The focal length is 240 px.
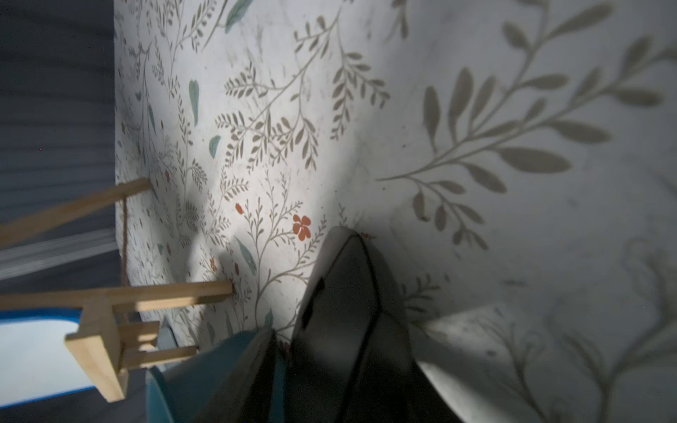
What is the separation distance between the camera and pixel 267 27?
11.4cm

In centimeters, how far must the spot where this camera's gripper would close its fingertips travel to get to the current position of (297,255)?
4.9

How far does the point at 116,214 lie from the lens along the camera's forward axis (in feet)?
1.90

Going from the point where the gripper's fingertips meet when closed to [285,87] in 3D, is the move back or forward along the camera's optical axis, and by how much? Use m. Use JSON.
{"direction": "forward", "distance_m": 0.018}

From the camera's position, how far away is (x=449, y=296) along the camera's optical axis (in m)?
0.08

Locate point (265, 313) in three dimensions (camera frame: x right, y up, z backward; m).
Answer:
(-0.046, -0.071, -0.170)

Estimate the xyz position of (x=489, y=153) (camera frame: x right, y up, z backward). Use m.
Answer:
(0.044, 0.014, -0.066)

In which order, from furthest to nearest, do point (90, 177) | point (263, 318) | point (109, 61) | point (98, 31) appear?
point (90, 177) > point (109, 61) > point (98, 31) > point (263, 318)

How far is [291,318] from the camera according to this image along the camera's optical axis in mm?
149

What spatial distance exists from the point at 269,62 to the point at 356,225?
0.283ft

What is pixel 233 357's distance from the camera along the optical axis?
14.5 cm

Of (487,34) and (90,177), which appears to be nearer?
(487,34)

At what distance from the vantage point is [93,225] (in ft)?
2.14

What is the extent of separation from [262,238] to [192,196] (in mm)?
112

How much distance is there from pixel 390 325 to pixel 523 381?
4.6 cm

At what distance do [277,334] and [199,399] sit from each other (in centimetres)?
5.5

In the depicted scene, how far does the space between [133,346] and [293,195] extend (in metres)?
0.21

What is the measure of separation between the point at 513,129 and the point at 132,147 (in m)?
0.44

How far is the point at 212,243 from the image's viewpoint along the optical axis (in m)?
0.21

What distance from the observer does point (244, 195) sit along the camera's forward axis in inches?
6.24

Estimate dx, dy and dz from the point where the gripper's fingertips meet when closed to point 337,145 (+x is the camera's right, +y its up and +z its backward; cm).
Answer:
(0.3, 7.5, -0.5)

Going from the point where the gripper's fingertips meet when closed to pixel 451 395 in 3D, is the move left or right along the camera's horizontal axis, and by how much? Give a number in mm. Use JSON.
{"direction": "right", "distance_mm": 44}

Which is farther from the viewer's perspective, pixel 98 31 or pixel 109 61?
pixel 109 61

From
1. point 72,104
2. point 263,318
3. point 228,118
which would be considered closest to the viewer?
point 228,118

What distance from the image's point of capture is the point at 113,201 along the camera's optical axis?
28.3 centimetres

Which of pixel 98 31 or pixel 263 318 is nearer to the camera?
pixel 263 318

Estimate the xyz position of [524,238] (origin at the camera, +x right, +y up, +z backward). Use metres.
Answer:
(0.053, -0.008, -0.064)
